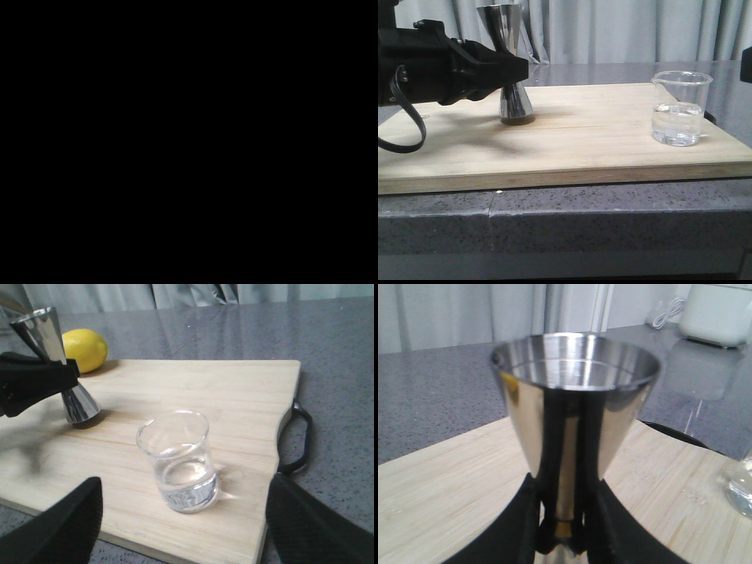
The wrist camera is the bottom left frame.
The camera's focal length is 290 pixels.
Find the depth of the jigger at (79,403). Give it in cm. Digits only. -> 31.3
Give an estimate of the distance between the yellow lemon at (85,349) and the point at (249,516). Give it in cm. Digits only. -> 32.9
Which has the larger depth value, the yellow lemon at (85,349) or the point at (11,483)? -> yellow lemon at (85,349)
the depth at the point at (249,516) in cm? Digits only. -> 19.3
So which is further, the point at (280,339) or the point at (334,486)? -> point at (280,339)
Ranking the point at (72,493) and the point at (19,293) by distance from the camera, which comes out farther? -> point at (19,293)
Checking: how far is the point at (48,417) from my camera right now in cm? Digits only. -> 35.7
